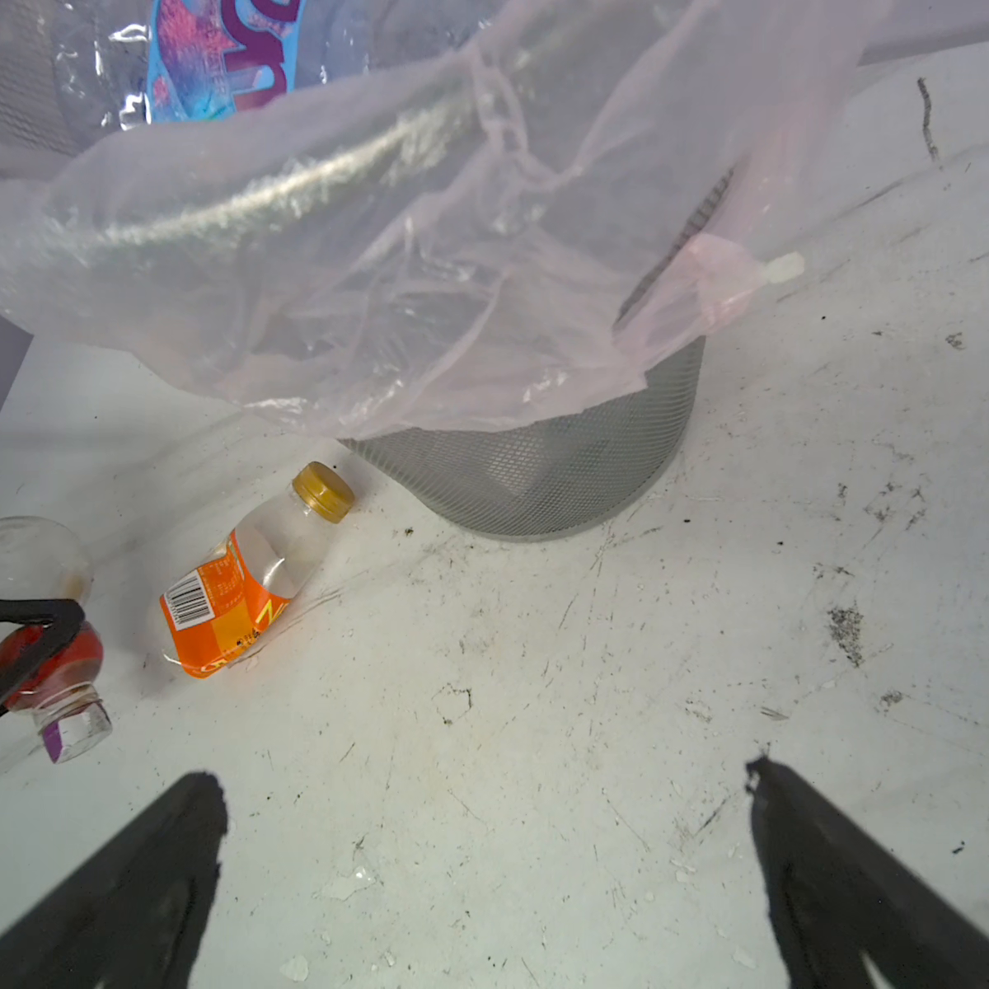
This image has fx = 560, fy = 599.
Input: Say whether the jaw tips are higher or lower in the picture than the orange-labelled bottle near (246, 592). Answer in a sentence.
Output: The jaw tips are lower in the picture.
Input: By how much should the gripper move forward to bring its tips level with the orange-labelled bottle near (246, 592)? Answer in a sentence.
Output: For the fingertips to be even with the orange-labelled bottle near (246, 592), the arm must advance 0.234 m.
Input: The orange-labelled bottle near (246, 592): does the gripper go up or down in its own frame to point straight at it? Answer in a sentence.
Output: To aim directly at the orange-labelled bottle near (246, 592), the end effector must shift, in its own frame, down.
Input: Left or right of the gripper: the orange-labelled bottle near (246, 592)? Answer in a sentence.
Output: With the gripper as reference, the orange-labelled bottle near (246, 592) sits to the left.
